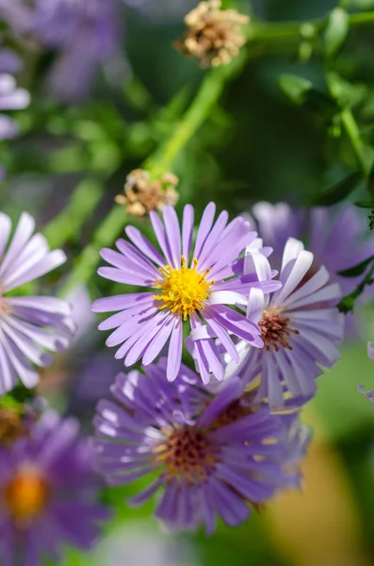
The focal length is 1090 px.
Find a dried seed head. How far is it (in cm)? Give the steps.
Position in the image: (148, 192)
Edge pixels: (115, 199), (177, 184)
Apparent size = sqrt((177 - 115)**2 + (199 - 184)**2) = 64 px
Physical size ~ 1.0 cm
Distance = focal length * physical size / apparent size = 1090 * 1.0 / 64 = 17.0 cm
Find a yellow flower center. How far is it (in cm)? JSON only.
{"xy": [183, 289], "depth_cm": 15.6}
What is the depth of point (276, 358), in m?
0.156
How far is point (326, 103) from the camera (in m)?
0.178
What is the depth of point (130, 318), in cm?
15.5
